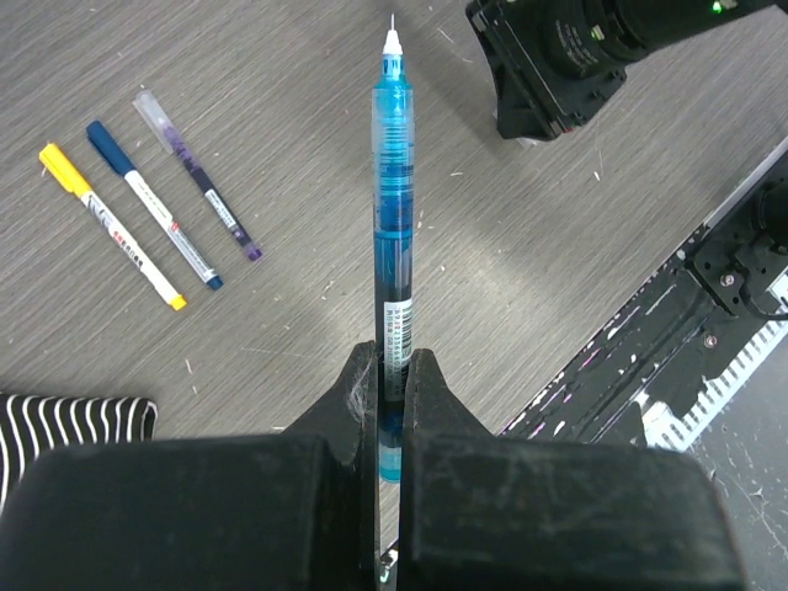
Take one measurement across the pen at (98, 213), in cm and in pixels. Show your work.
Real span ~ 13.9 cm
Edges: (44, 148), (178, 309)
Apparent span = sqrt((178 - 44)**2 + (309 - 148)**2) = 209 px
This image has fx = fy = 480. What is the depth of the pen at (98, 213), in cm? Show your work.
Depth = focal length * real span / apparent span = 480 * 13.9 / 209 = 31.9 cm
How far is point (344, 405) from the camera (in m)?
0.095
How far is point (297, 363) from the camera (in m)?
0.355
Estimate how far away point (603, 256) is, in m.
0.405
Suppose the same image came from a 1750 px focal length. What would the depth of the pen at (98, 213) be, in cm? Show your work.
Depth = focal length * real span / apparent span = 1750 * 13.9 / 209 = 116.4 cm
